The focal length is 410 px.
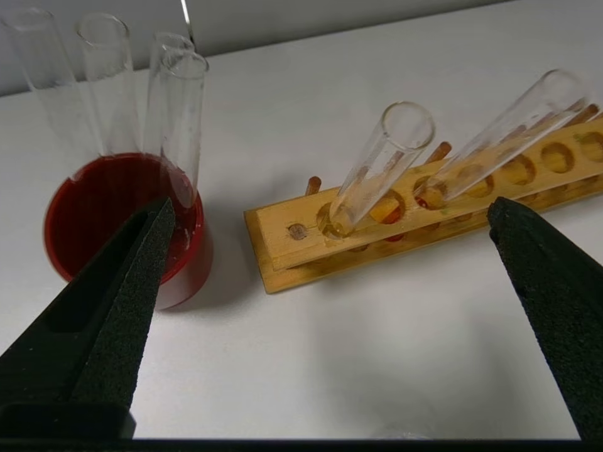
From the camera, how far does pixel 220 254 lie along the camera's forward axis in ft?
0.99

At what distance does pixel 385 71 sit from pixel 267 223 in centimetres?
22.5

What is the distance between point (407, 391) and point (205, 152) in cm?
23.6

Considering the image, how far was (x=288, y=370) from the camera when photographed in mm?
280

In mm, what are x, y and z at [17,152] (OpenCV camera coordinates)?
(-225, -59, 317)

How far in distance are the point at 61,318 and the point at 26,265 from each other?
10.28 inches

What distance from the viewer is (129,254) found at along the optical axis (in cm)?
9.4

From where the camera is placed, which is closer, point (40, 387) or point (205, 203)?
point (40, 387)

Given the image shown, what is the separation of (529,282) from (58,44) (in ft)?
0.62

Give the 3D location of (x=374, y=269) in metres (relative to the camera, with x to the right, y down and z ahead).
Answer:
(0.055, 0.032, 0.306)

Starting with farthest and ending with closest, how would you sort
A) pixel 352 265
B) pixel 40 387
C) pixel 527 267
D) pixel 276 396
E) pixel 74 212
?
pixel 352 265
pixel 276 396
pixel 74 212
pixel 527 267
pixel 40 387

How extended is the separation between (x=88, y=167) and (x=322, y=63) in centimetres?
23.1

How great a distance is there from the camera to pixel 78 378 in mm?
68

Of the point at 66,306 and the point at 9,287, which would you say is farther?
the point at 9,287

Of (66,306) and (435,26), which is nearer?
(66,306)

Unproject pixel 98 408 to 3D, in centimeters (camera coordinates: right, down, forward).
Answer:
(-3.2, 2.8, 6.2)

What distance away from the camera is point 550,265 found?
0.09 m

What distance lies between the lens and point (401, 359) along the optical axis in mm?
288

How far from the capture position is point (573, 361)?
0.08m

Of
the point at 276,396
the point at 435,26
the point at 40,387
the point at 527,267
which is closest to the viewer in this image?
the point at 40,387

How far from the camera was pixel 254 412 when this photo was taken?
0.885 ft

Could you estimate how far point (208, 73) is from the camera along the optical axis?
0.35 metres

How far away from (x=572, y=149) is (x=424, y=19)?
21.4 centimetres
